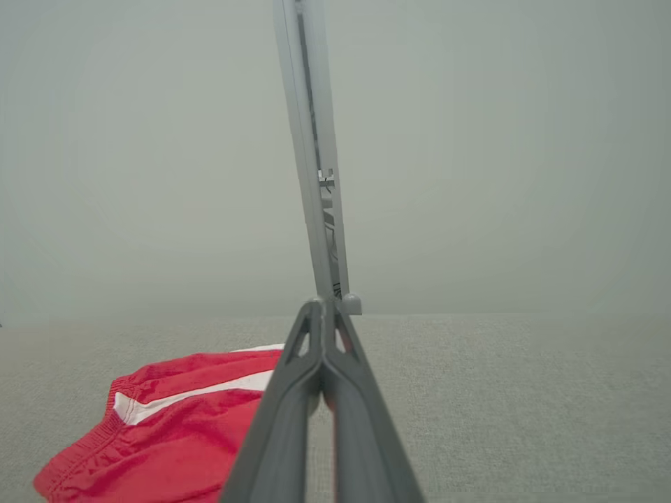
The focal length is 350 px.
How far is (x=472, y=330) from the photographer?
1.138 ft

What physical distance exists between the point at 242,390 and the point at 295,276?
0.45 m

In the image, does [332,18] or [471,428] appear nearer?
[471,428]

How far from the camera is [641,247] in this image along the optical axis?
1.920ft

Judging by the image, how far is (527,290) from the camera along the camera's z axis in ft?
2.13

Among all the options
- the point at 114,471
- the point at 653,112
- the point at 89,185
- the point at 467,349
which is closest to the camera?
the point at 114,471

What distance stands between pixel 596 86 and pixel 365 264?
1.443 ft

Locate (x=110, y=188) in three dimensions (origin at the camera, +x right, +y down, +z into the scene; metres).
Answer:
(-0.459, -0.128, 0.691)

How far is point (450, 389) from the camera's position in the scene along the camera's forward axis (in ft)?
0.90

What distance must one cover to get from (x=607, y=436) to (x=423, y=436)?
11.7 centimetres

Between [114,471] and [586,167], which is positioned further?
[586,167]

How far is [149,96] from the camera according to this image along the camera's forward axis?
2.024ft

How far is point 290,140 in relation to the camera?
614 mm

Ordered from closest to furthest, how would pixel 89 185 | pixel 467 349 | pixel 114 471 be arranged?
pixel 114 471, pixel 467 349, pixel 89 185

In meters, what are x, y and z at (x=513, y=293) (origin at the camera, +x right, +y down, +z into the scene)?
(0.332, 0.080, 0.654)

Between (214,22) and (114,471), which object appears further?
(214,22)

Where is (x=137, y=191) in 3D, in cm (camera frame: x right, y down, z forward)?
(-39.8, -12.0, 68.5)

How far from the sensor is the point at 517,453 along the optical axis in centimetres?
21.7

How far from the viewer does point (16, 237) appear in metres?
0.77

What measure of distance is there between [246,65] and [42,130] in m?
0.45

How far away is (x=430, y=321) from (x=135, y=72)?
63.8cm

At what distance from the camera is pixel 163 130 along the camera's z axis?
636 millimetres

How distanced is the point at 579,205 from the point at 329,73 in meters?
0.45
